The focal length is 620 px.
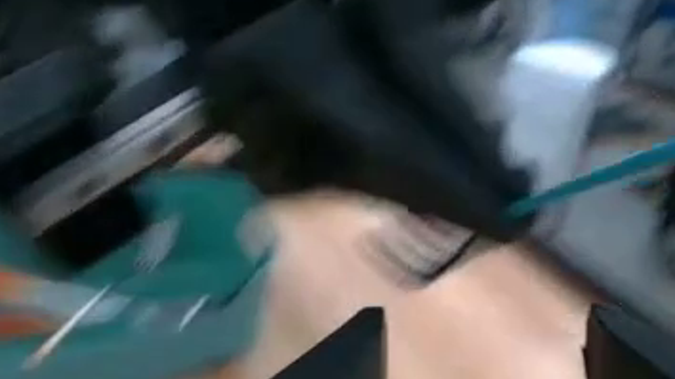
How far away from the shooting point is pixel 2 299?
436mm

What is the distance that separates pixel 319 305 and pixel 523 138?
6.618 ft

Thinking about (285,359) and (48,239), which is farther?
(285,359)

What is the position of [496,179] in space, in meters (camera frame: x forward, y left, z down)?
(0.156, -0.041, -0.003)

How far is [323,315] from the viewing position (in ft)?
1.583

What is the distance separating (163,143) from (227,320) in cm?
24.5

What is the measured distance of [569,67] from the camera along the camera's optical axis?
219.8 centimetres

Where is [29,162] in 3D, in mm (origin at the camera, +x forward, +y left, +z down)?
(162, 73, -6)

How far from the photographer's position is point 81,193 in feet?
0.567

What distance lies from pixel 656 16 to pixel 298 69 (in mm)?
4436

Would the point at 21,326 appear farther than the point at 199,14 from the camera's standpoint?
Yes

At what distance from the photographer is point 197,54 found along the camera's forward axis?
174 mm

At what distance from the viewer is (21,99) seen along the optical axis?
0.535ft

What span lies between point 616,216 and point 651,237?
0.178 meters

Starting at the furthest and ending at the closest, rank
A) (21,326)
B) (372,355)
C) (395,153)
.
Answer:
1. (21,326)
2. (395,153)
3. (372,355)

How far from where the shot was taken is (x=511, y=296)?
517 millimetres

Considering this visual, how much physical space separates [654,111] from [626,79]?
0.597 m

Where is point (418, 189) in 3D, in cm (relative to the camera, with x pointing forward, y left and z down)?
(15.8, -2.1, 0.0)

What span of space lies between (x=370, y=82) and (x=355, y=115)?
1.10 inches

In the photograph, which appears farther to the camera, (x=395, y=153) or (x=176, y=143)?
(x=176, y=143)

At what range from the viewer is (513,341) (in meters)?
0.461

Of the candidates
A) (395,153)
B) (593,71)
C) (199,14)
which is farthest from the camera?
(593,71)

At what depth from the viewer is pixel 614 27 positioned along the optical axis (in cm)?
443.0
